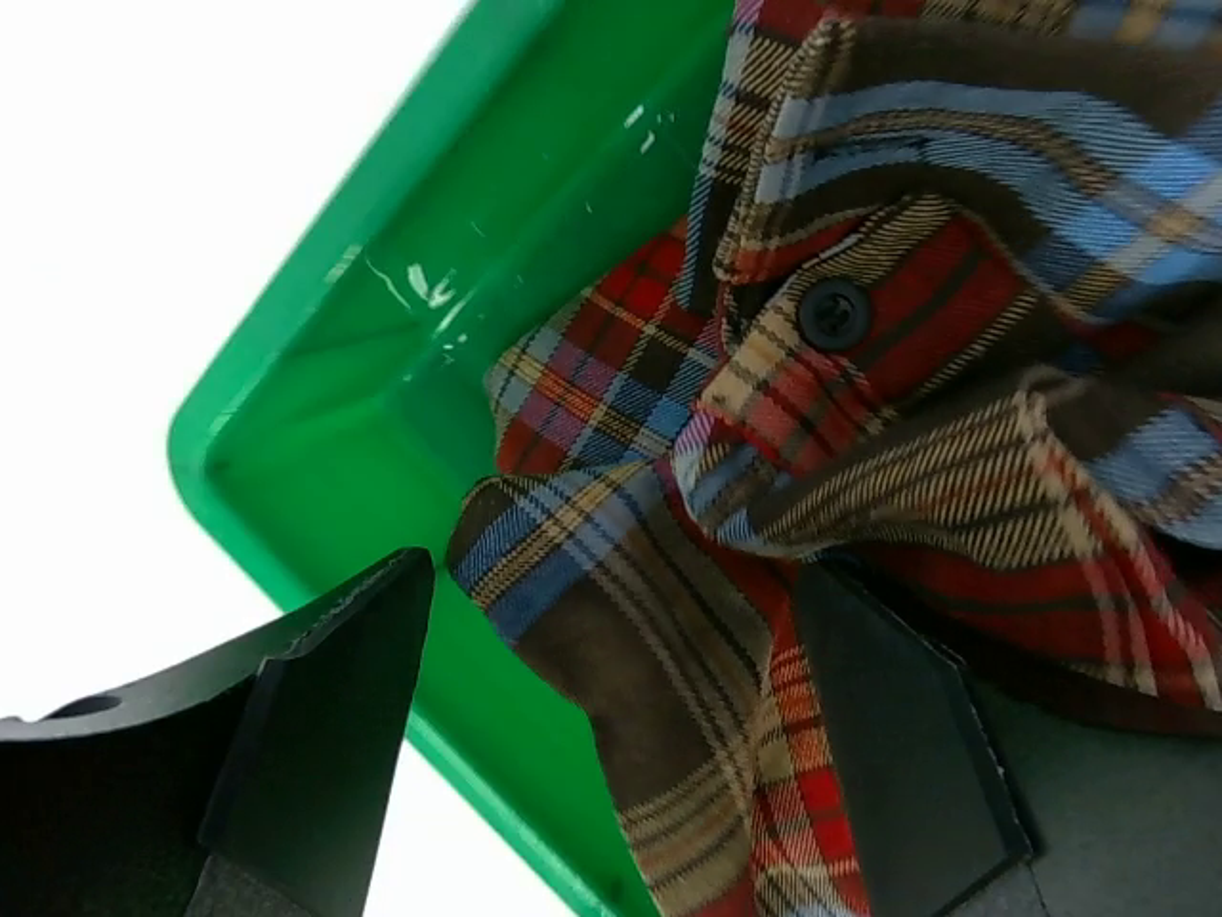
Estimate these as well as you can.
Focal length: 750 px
* **the dark button at (833, 310) est. width:** 1.1cm.
* **range to the green container at (333, 438):** 19.0cm.
* **distance camera to the plaid shirt at (999, 167):** 10.2cm.
* **direct distance the green container at (333, 438)–the dark button at (833, 310):** 12.9cm.
